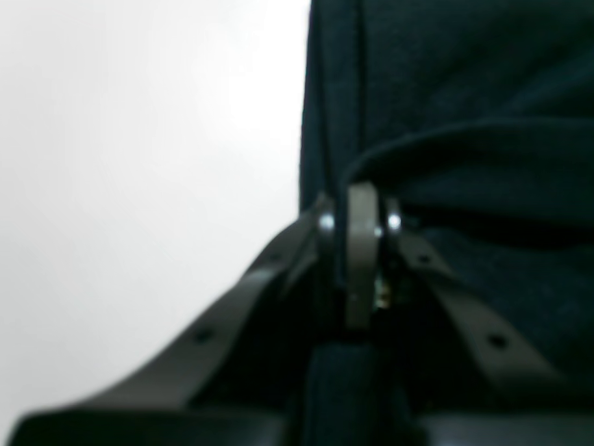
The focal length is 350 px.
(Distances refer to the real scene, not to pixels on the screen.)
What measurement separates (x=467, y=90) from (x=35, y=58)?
17.1 centimetres

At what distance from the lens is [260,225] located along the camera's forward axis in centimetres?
14.0

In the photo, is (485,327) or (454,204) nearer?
(485,327)

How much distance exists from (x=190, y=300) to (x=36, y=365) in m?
0.061

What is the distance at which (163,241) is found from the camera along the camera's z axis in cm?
14.3

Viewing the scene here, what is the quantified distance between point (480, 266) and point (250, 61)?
4.70 inches

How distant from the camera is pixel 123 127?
150 millimetres

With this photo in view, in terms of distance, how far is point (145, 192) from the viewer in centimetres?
14.6

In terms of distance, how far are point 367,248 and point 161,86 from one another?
0.109 m

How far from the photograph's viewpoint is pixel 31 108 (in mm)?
155

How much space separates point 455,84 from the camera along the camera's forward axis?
0.123 m

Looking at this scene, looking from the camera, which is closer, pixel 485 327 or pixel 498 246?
pixel 485 327

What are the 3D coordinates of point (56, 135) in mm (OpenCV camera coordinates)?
(-93, -34, 152)

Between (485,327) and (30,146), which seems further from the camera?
(30,146)

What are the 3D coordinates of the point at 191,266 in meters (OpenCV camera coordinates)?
(-0.039, 0.016, 0.141)

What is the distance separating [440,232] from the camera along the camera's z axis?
12.2 cm

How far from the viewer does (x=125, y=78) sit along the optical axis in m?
0.152

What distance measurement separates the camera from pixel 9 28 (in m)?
0.160

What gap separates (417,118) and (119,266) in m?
0.125

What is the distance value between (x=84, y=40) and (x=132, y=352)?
0.409 ft

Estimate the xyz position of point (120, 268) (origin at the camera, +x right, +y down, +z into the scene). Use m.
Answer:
(-0.065, 0.017, 0.144)
